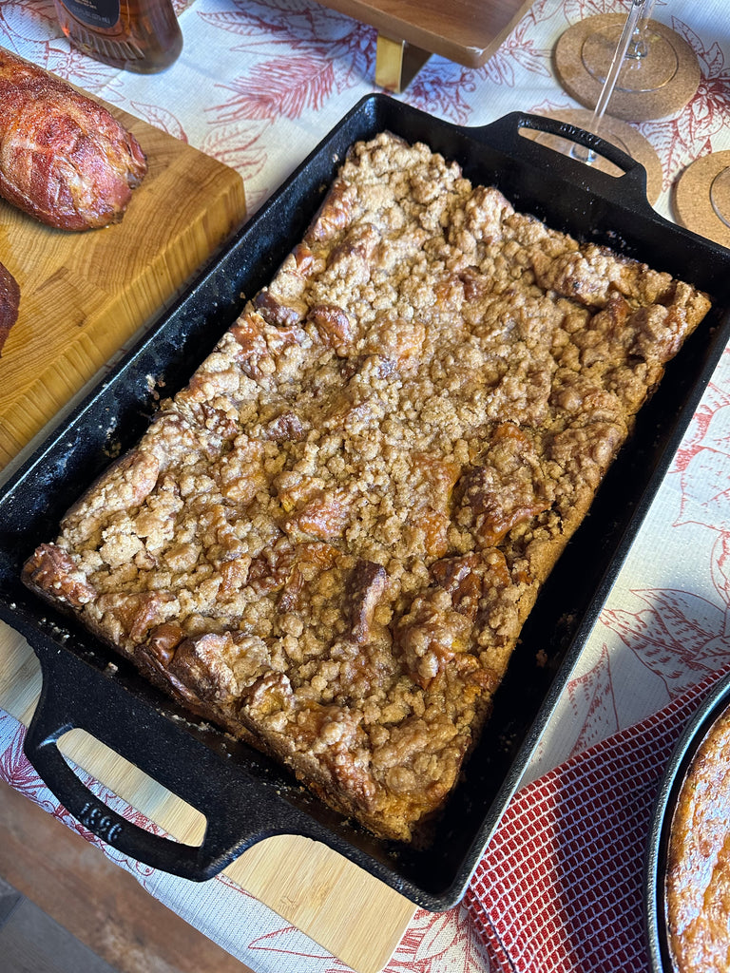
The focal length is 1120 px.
Prompt: Tell which is farther away: the round cork coaster at pixel (637, 76) or the cast iron pan handle at pixel (160, 765).
Response: the round cork coaster

Prompt: How long is the round cork coaster at pixel (637, 76)? Give it in mm.
Response: approx. 101 millimeters

